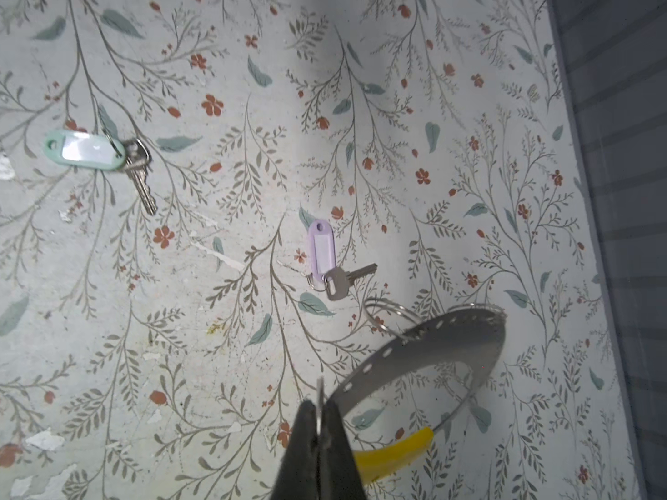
Of the spot at <133, 44> and the spot at <545, 441>, the camera is farther from the spot at <545, 441>.
From the spot at <187, 61> to the spot at <127, 175> it is 3.9 inches.
The camera is separated from the spot at <127, 175> by 8.3 inches.
The camera sees the spot at <187, 61> at a depth of 9.3 inches.
From the spot at <59, 94> to the spot at <85, 29> it is 2.0 inches.
The vector from the spot at <133, 44> to the spot at <545, 441> has a length of 19.5 inches.
The camera's distance to the spot at <212, 492> comes out to 8.1 inches.
In camera coordinates, the spot at <85, 29> has a depth of 8.3 inches.
